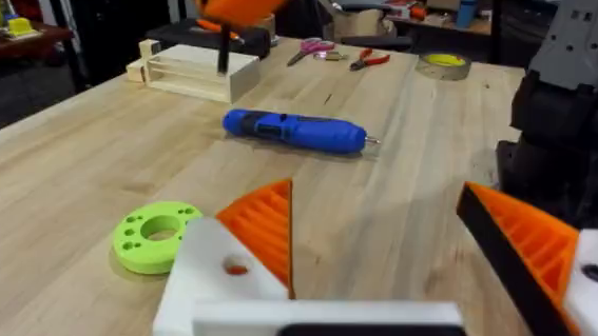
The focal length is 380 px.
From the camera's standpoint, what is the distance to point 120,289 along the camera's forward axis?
1.105 ft

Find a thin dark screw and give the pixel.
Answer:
[224,48]

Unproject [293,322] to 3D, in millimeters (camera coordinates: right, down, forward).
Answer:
(-2, 48, 119)

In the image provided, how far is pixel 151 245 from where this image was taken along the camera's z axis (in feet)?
1.158

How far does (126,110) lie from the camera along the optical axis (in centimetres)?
63.5

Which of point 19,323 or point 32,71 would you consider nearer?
point 19,323

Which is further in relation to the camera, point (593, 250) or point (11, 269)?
point (11, 269)

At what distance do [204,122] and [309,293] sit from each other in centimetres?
36.0

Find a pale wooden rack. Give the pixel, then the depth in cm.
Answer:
(193, 71), 68.3 cm

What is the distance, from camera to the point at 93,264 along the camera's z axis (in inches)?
14.05

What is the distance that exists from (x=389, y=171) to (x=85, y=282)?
14.47 inches

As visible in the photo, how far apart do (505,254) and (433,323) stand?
83mm

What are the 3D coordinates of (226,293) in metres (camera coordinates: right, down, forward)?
(-0.023, 0.040, 0.123)

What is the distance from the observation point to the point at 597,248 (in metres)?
0.157

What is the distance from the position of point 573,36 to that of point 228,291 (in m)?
0.396

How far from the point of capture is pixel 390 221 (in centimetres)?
42.6

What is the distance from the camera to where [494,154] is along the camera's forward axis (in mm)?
557

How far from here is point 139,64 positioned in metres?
0.732

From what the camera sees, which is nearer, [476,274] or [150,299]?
[150,299]
